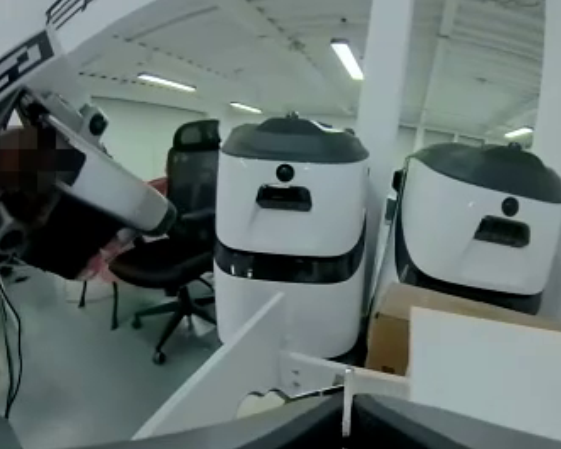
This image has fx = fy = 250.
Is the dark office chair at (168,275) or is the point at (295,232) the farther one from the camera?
the dark office chair at (168,275)
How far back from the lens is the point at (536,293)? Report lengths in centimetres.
approx. 51.0 centimetres
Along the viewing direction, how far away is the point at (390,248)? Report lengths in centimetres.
approx. 85.5 centimetres
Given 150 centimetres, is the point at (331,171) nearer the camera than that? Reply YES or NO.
YES
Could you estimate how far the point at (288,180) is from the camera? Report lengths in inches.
approx. 30.8 inches
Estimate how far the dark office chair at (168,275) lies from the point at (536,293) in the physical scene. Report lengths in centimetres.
approx. 146.6 centimetres
